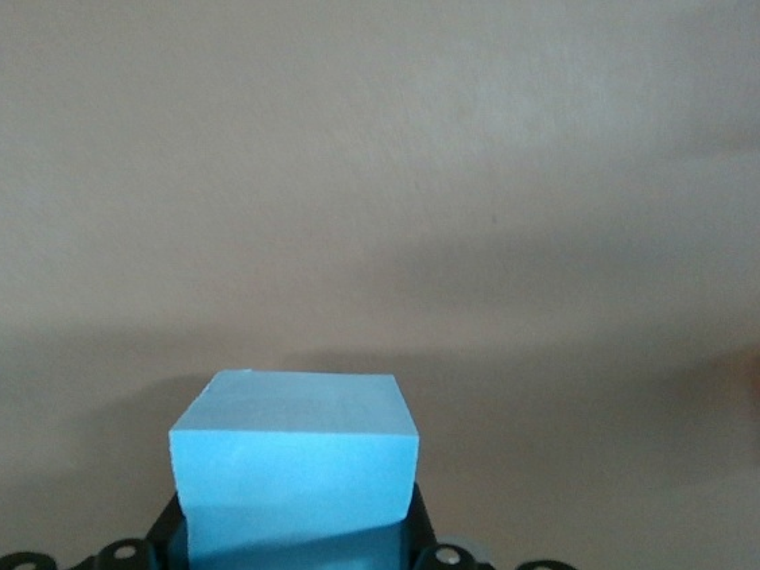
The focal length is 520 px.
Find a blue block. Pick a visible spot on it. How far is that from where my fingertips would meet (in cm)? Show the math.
Where the fingertips would meet: pixel (300, 526), depth ≈ 16.4 cm
Blue block: pixel (294, 464), depth ≈ 12.7 cm
Ahead = object depth - fingertip depth = 12.7 - 16.4 = -3.7 cm
Right of the fingertips ≈ 0.1 cm
Down from the fingertips ≈ -2.9 cm
Straight-line distance = sqrt(ahead^2 + right^2 + down^2) = sqrt((-3.7)^2 + 0.1^2 + (-2.9)^2) = 4.7 cm
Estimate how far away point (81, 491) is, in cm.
21.9
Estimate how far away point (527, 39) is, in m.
0.22
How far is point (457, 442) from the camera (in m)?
0.24
